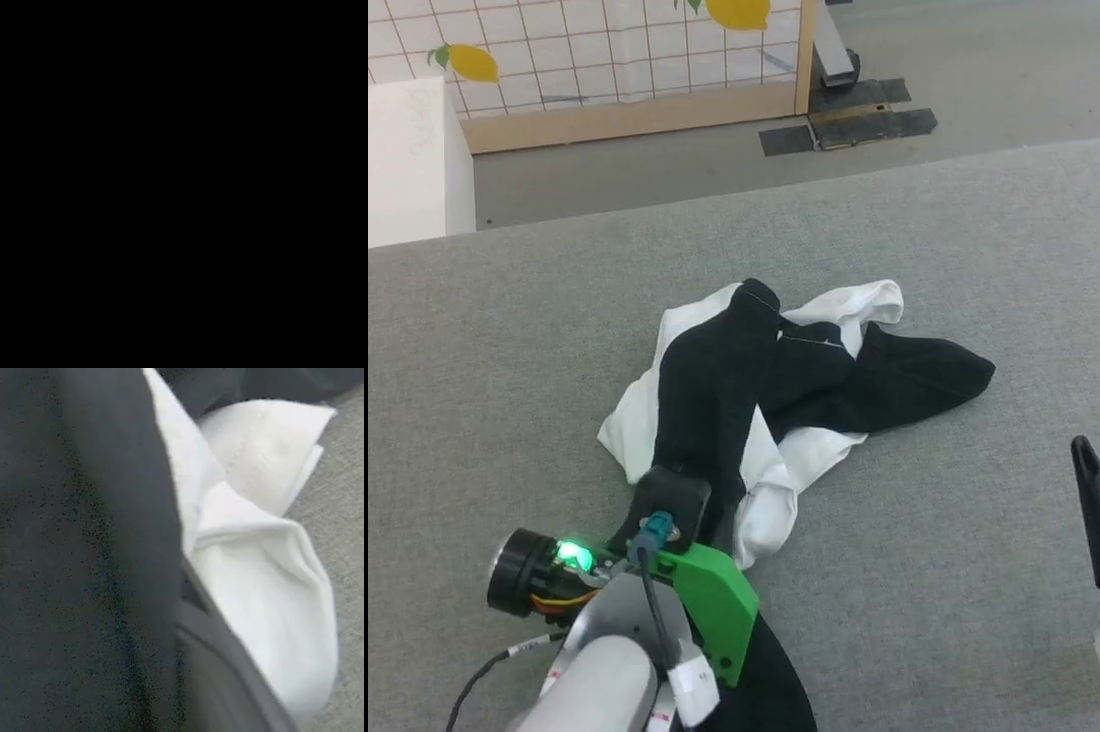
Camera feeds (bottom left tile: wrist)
**Question:** What's the length of the vector from the black sleeve @ (13, 399) to pixel (207, 673) (mm)?
**Answer:** 60

**Question:** What's the length of the vector from pixel (74, 470) to pixel (341, 517) (mm)?
**Answer:** 115

**Question:** What's the length of the vector from pixel (193, 408) to pixel (42, 534) (mm)?
**Answer:** 85

